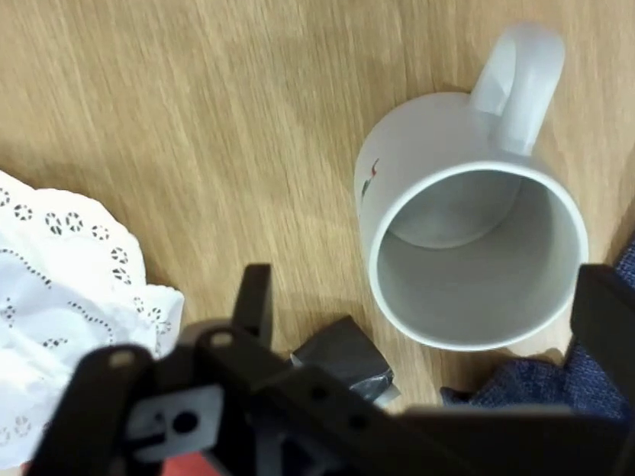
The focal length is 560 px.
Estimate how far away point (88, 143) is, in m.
0.319
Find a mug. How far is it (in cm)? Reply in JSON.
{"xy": [472, 249], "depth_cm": 31.6}
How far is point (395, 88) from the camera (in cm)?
29.9
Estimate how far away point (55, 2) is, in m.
0.289
